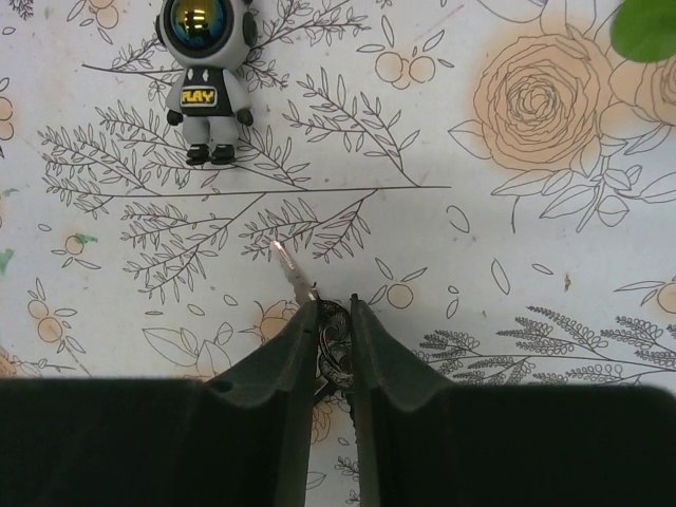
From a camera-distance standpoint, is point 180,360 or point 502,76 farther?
point 180,360

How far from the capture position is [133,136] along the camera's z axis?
153 millimetres

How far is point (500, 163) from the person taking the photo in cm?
13.4

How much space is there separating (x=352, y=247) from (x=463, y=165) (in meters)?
0.046

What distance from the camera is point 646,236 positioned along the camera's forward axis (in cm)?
13.1

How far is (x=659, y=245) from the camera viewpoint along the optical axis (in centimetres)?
13.1

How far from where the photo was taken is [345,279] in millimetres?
151

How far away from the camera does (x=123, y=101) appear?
0.494 feet

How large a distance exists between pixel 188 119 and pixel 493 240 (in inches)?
4.20

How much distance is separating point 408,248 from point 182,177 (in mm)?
87

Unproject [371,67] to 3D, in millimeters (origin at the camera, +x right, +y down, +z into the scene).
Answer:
(11, -62, 134)

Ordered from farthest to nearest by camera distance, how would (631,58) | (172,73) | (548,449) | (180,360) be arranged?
1. (180,360)
2. (172,73)
3. (631,58)
4. (548,449)

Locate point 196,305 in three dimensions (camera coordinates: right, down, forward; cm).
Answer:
(-5.6, 1.9, 16.3)

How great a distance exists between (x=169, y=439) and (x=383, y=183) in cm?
12.0

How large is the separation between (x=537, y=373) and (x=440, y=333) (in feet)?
0.120

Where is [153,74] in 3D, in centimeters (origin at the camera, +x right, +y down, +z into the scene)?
(-6.6, -6.5, 14.7)

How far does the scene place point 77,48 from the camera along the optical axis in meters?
0.149

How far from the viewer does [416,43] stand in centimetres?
13.0

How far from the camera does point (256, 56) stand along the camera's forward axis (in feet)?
0.458

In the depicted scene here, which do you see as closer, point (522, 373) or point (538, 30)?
point (538, 30)

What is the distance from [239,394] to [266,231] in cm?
8.9

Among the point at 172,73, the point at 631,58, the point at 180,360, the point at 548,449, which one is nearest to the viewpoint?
the point at 548,449

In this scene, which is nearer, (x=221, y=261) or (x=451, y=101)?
(x=451, y=101)
